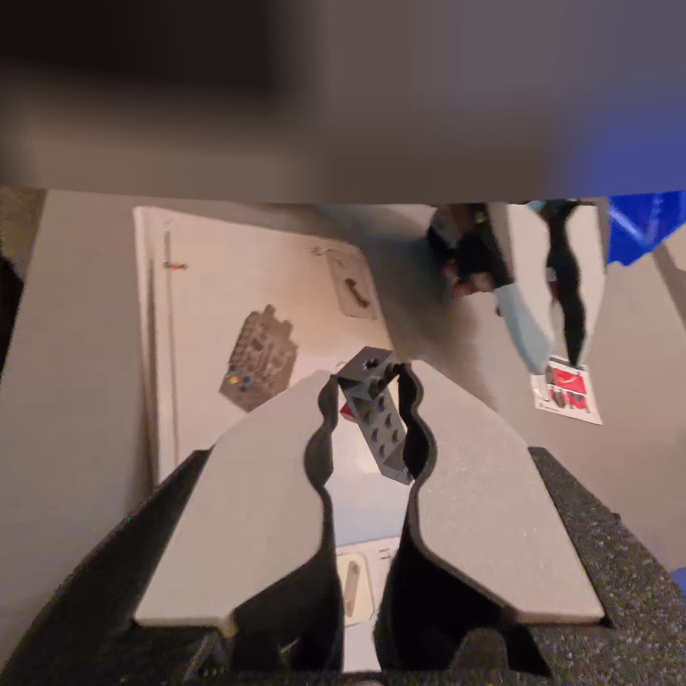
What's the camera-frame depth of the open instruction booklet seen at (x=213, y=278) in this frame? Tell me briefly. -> Depth: 0.25 meters.
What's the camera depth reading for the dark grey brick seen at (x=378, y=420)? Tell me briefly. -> I'd say 0.15 meters.
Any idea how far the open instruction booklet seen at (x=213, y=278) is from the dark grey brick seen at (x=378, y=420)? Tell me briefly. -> Estimated: 0.14 meters.
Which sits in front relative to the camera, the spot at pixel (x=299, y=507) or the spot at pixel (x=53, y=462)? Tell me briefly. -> It looks like the spot at pixel (x=299, y=507) is nearer.
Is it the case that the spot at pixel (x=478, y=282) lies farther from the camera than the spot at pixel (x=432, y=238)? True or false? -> false
